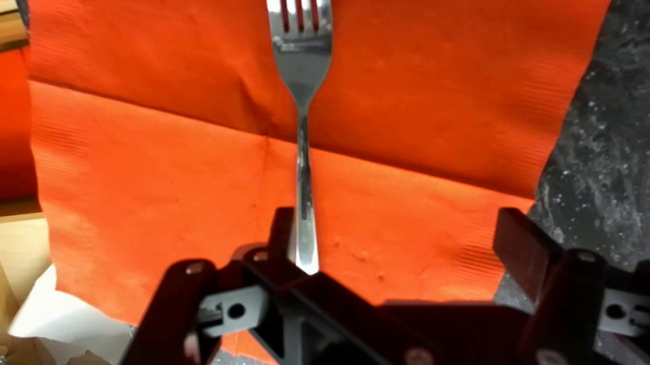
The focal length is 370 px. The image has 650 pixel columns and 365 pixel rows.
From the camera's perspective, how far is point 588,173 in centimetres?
15.9

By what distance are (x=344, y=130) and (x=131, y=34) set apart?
10.3 centimetres

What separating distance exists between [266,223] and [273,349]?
0.265 feet

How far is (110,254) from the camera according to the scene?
200 millimetres

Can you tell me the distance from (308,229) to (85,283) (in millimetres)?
135

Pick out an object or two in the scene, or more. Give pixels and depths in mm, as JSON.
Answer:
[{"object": "red napkin", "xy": [152, 183], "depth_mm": 184}, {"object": "fork", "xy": [303, 126], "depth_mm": 163}]

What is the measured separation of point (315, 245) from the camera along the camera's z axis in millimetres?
177

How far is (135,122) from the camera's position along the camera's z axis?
0.576ft

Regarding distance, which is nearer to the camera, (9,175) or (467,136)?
(467,136)

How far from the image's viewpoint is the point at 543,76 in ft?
0.49

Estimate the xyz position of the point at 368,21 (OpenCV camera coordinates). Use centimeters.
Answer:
(1.7, -6.5, 15.0)

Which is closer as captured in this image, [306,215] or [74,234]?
[306,215]

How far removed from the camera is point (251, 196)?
17.9cm

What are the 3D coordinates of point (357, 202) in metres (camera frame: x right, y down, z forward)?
(0.014, 0.009, 0.172)

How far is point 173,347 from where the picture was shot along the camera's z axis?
0.08 metres

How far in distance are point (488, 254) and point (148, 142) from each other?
0.17 metres

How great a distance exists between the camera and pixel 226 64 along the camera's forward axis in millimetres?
162
